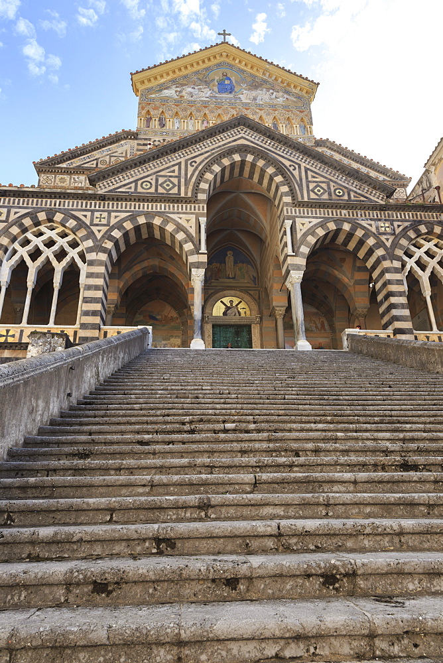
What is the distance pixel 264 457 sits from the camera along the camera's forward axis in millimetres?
4266

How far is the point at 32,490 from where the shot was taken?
3.48 m

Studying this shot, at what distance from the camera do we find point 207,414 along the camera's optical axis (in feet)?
18.4

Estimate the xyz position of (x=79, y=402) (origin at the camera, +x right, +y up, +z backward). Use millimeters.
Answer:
(-2235, -1110, -5898)

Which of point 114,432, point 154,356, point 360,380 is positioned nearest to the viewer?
point 114,432

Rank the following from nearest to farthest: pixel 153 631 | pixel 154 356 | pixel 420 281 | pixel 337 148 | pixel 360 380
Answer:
pixel 153 631 < pixel 360 380 < pixel 154 356 < pixel 420 281 < pixel 337 148

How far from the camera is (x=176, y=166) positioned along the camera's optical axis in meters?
16.0

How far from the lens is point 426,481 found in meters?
3.76

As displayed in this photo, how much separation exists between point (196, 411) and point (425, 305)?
17.5m

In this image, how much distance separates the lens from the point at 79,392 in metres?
6.04

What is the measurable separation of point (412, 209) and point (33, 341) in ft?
50.6

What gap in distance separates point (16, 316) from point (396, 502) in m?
16.9

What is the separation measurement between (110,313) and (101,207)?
456 cm

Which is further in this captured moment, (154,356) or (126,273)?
(126,273)

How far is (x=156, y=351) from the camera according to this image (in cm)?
1165

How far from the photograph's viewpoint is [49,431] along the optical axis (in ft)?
15.4

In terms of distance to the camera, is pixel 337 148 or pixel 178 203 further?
pixel 337 148

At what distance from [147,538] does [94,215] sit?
45.8 feet

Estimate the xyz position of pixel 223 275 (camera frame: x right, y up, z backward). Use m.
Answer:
(0.13, 3.19, -21.34)

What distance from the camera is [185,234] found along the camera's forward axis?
14.8 metres

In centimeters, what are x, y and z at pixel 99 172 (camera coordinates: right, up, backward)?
(-490, 636, -1503)

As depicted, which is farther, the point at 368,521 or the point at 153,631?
the point at 368,521

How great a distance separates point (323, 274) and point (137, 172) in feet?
34.2
